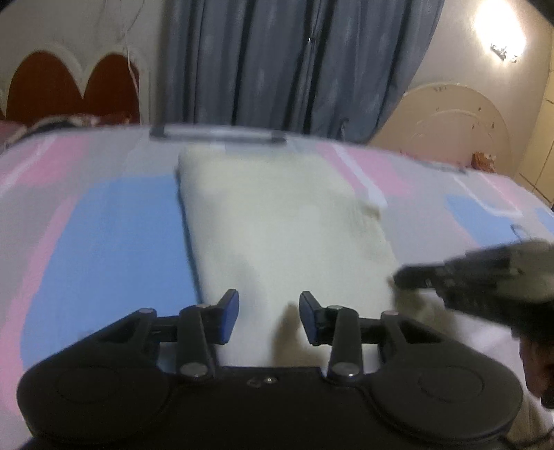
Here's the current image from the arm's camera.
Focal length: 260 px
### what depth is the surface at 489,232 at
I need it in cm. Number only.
37.8

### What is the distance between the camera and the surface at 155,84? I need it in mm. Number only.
1009

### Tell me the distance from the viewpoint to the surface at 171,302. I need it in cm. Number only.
18.9

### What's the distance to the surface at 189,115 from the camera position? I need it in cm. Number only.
110.6

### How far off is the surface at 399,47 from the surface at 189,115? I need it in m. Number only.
1.158

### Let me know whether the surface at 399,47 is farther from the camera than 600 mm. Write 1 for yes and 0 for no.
1

